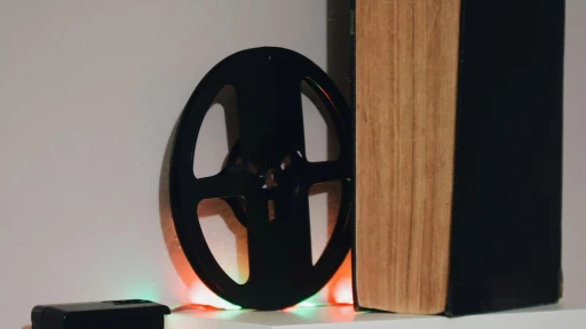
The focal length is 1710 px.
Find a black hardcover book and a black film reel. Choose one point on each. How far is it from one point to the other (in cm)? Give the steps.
Black hardcover book: at (458, 110), depth ≈ 94.9 cm
Black film reel: at (263, 178), depth ≈ 98.4 cm
Offset across the image ≈ 11.5 cm
Depth offset = 98.4 - 94.9 = 3.5 cm
Total distance = sqrt(offset across the image^2 + depth offset^2) = sqrt(11.5^2 + 3.5^2) = 12.0 cm
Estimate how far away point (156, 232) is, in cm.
96.8
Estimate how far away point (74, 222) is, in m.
0.938
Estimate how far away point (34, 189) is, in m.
0.923
